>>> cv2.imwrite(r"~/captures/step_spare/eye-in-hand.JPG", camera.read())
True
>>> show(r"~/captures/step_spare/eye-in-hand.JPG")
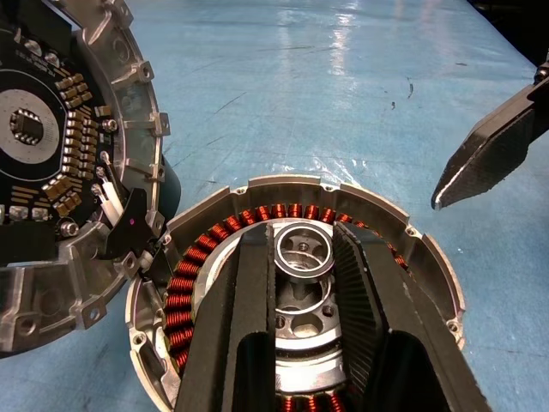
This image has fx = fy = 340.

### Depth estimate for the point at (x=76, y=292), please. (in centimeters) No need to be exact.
8

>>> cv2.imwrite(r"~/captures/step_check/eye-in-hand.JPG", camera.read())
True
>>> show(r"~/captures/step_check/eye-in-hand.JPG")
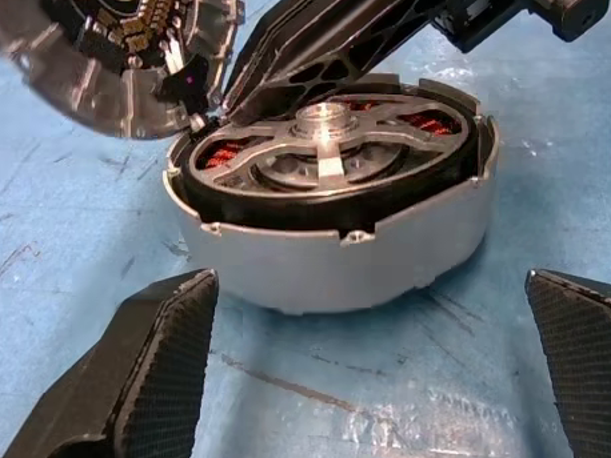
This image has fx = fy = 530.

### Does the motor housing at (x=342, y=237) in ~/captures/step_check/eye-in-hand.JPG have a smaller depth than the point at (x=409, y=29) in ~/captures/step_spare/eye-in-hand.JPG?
Yes

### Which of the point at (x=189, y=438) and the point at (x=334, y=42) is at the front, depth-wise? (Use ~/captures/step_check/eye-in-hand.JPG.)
point at (x=189, y=438)

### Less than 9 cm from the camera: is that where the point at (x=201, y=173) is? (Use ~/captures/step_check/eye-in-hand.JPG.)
No

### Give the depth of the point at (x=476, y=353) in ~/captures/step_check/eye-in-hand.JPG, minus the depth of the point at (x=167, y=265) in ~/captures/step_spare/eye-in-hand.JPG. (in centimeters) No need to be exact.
2

